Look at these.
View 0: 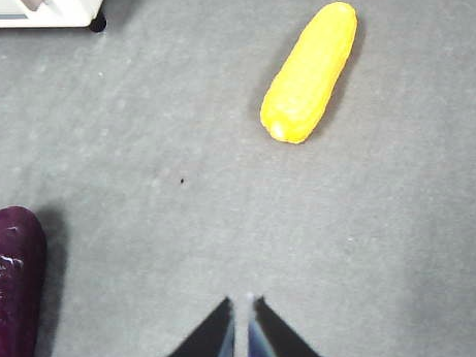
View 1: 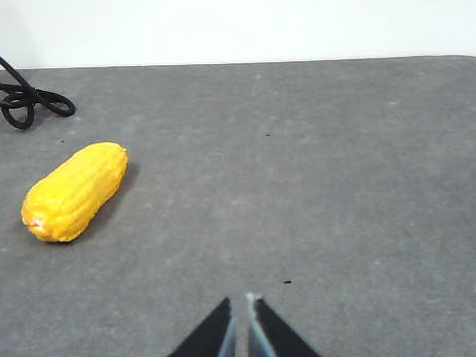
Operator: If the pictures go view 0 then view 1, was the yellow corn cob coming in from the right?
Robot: Yes
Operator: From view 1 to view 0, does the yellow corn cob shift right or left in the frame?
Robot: Right
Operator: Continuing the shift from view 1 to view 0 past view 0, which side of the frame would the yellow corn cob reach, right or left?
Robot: Right
